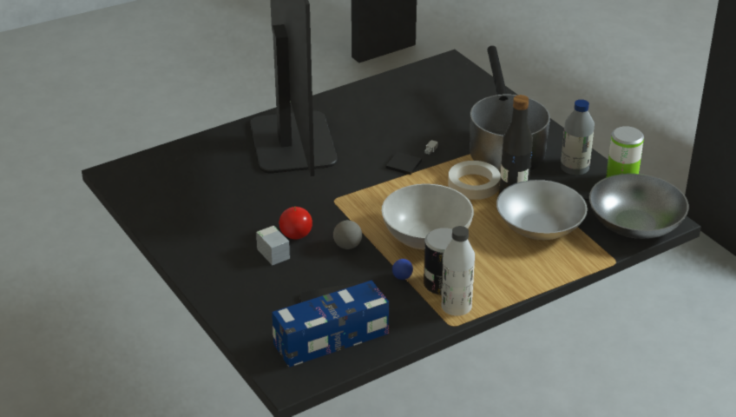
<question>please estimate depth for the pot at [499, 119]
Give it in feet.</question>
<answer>9.7</answer>
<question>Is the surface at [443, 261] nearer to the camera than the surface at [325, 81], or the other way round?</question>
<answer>surface at [443, 261]</answer>
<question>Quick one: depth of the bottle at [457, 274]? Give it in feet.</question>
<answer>8.0</answer>
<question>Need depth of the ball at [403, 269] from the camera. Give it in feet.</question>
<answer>8.4</answer>
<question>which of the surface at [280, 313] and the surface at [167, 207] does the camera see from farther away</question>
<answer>surface at [167, 207]</answer>
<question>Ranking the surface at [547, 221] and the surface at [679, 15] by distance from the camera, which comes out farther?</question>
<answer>surface at [679, 15]</answer>
